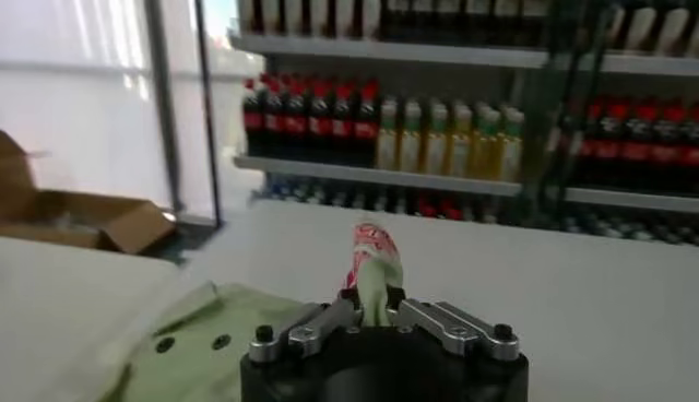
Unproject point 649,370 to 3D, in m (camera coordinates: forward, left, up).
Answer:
(0.356, -0.297, -0.167)

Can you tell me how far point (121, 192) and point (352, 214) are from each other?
1906 millimetres

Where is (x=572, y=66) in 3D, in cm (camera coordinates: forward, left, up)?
(83.5, -51.7, 32.4)

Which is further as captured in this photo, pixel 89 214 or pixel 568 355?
pixel 89 214

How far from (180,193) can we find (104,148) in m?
0.452

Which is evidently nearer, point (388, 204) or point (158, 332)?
point (158, 332)

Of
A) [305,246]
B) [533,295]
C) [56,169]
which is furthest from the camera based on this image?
[56,169]

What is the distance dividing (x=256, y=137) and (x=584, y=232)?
109.5 centimetres

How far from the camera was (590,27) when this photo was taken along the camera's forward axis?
2.623 ft

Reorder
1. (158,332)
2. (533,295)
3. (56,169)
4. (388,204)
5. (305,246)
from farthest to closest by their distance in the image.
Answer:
(56,169) → (388,204) → (305,246) → (533,295) → (158,332)

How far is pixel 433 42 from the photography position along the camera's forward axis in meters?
0.984

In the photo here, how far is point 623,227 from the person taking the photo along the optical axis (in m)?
1.121

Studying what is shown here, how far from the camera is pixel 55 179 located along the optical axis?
201.1 centimetres

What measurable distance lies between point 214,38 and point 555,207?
1.478m

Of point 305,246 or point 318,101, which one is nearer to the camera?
point 305,246

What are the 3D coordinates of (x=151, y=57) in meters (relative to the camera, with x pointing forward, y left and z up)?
(1.669, 0.946, 0.688)

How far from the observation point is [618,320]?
1.388ft

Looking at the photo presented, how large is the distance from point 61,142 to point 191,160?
0.720 metres

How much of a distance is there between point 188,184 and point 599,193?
6.166 feet

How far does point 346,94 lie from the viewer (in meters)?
1.062

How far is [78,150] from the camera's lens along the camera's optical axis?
1.927 meters

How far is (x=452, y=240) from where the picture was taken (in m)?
0.579

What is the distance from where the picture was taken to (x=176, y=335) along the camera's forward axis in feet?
1.137
